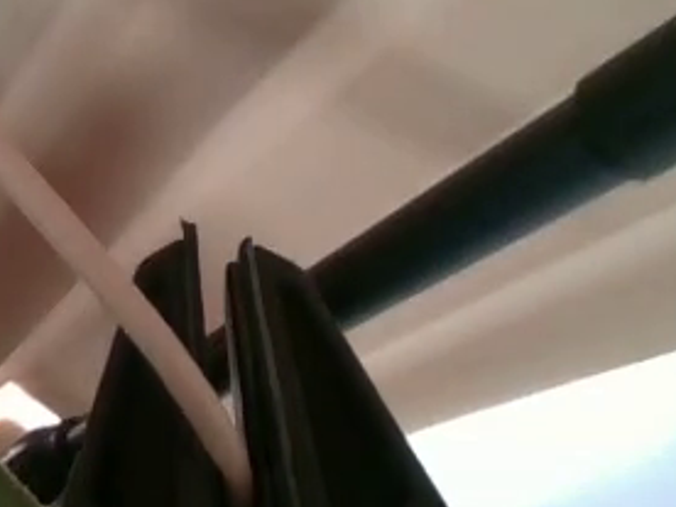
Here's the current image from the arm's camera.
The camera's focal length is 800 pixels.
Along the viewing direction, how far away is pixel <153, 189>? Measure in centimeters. 64.4 centimeters or so.
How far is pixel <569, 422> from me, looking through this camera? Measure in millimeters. Maybe 997 millimeters.
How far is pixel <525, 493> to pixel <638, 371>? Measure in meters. Approximately 0.197 meters.
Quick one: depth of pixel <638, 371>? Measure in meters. About 0.960 meters from the camera.
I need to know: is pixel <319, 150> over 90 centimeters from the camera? nope
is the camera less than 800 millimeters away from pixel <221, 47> yep
